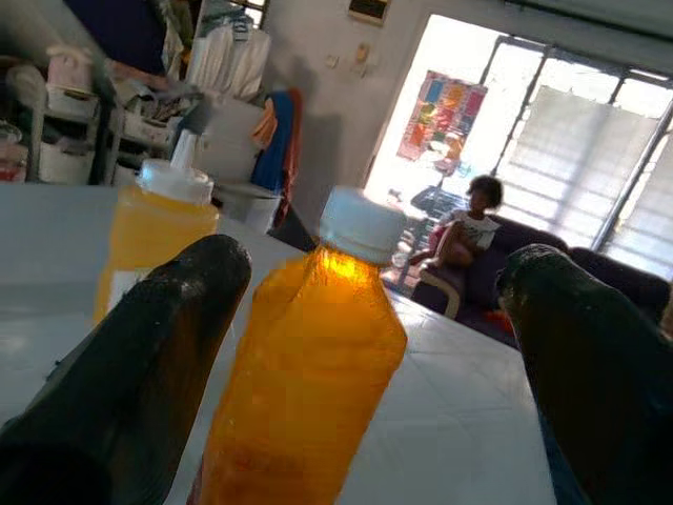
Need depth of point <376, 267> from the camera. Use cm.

11.2 centimetres or so.

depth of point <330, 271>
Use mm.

Roughly 107 millimetres.

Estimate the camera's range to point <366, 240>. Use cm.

10.3 centimetres, roughly.

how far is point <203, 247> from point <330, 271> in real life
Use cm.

~3.2 centimetres

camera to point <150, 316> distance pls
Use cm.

I'd say 6.4 centimetres.

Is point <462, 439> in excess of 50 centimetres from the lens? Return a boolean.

false

